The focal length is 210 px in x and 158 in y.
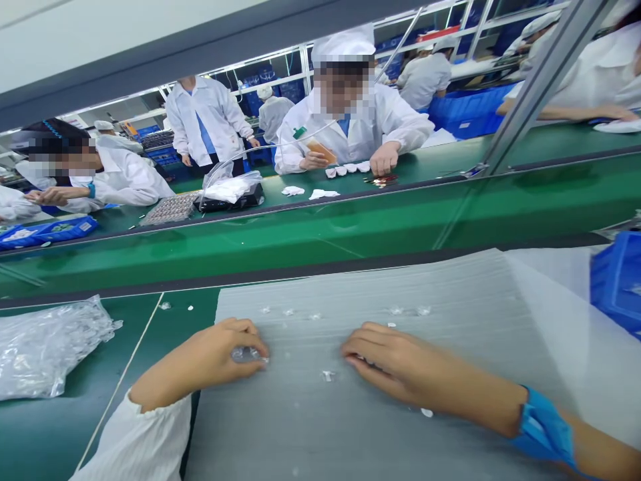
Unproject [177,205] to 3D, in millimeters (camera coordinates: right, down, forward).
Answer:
(-587, -195, 756)

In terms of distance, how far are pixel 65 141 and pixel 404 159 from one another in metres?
1.362

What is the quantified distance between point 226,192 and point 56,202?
2.275ft

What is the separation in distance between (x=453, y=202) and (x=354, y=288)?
2.153 feet

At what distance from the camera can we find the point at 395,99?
0.860 metres

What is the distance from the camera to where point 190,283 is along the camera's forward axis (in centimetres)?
43.3

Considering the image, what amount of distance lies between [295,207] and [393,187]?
31.9 centimetres

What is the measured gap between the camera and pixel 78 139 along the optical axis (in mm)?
665

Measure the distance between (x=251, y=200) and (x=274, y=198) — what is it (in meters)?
0.099

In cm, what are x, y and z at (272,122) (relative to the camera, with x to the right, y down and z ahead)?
(-57.4, -188.8, 244.1)

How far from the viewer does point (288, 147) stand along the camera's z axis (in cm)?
93.5

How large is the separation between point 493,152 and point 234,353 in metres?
0.873

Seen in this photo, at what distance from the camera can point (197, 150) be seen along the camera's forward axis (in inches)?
55.76

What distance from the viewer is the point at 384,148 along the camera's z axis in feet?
2.515

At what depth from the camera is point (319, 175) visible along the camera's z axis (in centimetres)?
89.8

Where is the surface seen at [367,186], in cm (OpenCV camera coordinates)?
(14.9, -24.4, 76.4)

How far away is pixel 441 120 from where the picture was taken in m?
2.589

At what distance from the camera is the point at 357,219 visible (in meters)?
1.210
